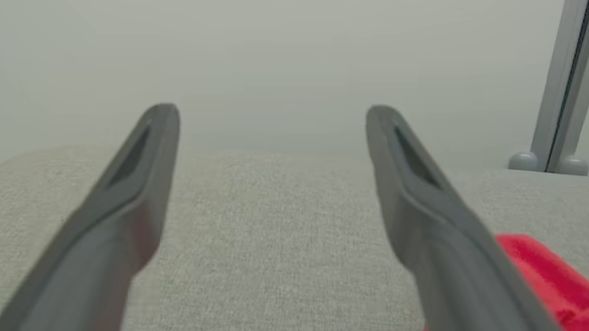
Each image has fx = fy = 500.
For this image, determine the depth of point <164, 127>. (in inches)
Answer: About 3.7 in
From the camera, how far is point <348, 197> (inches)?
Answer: About 16.6 in
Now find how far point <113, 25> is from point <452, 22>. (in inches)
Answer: About 20.5 in
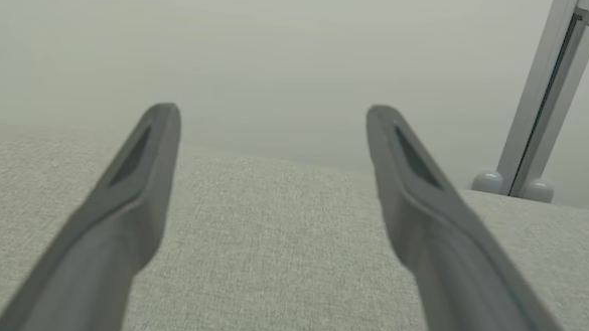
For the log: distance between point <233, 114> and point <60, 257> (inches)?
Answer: About 27.1 in
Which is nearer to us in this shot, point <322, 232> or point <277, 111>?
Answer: Point <322, 232>
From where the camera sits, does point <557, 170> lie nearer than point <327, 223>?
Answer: No
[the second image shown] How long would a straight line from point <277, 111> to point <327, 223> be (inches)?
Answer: About 15.4 in
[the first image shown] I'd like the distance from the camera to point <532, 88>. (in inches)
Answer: About 28.1 in
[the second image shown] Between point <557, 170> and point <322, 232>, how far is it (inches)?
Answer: About 20.6 in
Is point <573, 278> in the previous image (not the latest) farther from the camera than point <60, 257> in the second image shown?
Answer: Yes
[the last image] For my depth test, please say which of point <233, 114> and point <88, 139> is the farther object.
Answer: Point <233, 114>
